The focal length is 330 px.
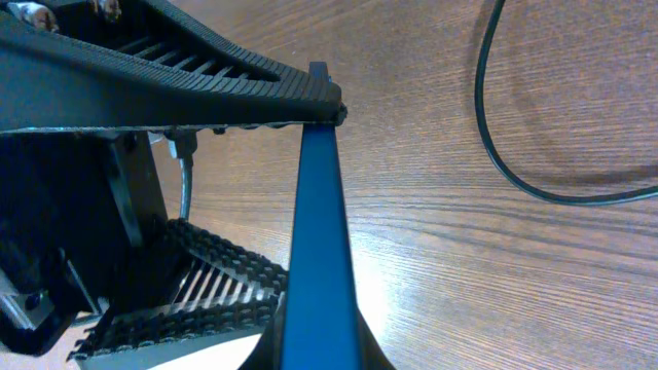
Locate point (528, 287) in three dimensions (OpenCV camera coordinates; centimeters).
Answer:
(11.9, 6.1, 19.4)

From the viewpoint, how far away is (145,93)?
6.2 cm

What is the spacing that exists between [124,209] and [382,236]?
0.598 feet

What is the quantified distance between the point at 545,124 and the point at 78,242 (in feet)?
0.71

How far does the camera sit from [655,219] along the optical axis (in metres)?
0.15

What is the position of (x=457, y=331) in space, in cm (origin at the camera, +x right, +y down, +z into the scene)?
(9.0, 10.2, 22.9)

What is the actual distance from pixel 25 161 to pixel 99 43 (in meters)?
0.04

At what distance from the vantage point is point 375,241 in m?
0.26

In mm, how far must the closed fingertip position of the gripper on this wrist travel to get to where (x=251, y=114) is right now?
57

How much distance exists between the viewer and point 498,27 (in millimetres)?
184

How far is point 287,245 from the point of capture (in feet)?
1.11

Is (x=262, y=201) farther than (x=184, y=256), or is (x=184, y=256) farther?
(x=262, y=201)

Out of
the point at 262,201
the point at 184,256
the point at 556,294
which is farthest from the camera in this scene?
the point at 262,201

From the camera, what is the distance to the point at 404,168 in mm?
237

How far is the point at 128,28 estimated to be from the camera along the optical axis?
0.289 ft

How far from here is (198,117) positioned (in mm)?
67

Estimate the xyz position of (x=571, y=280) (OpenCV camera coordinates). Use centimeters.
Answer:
(13.3, 5.2, 17.9)

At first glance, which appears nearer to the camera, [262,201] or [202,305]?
[202,305]

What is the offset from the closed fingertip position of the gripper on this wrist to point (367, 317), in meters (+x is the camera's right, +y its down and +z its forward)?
(0.035, 0.078, 0.188)

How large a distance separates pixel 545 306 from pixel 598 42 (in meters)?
0.14

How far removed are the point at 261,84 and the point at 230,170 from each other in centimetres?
32.9

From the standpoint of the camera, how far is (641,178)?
15.4cm

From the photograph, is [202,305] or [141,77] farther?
[202,305]

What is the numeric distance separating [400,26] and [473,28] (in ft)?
0.16

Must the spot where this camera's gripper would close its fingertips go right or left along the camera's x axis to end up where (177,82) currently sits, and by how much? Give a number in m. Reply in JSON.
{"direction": "left", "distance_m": 0.029}

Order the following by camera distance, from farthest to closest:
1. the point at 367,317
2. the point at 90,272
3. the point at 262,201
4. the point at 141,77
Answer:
the point at 262,201 → the point at 367,317 → the point at 90,272 → the point at 141,77

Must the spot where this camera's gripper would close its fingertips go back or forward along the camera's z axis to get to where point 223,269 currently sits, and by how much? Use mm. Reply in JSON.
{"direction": "forward", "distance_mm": 40}
